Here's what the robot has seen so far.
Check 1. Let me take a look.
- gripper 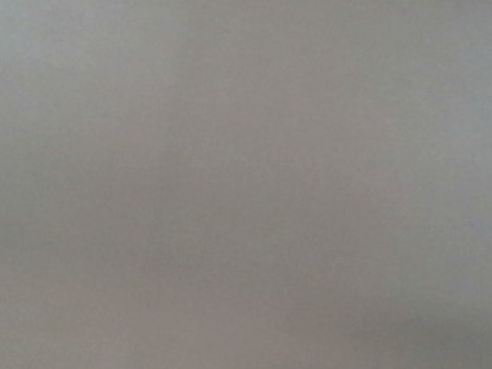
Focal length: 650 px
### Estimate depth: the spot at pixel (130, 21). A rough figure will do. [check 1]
roughly 55 cm

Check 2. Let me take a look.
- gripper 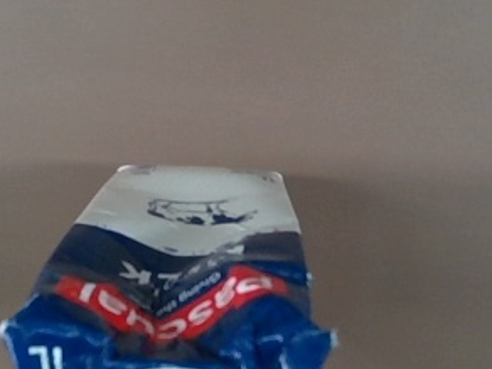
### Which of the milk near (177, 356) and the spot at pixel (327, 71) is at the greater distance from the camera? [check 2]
the spot at pixel (327, 71)

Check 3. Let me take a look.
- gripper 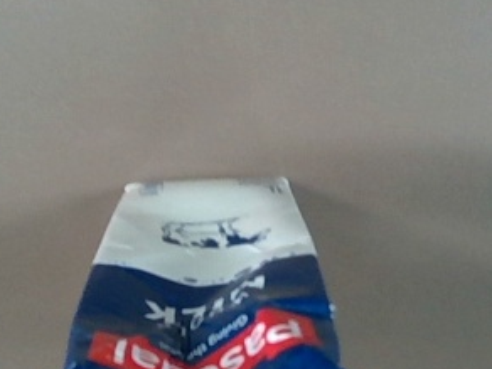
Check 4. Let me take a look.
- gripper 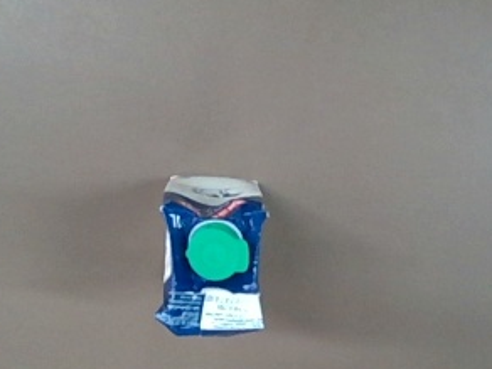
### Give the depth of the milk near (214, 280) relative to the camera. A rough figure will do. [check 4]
roughly 37 cm

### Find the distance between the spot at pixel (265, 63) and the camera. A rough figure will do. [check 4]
roughly 55 cm

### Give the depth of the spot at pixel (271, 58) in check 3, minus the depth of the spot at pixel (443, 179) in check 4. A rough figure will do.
-27 cm

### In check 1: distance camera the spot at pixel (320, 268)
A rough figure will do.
roughly 57 cm

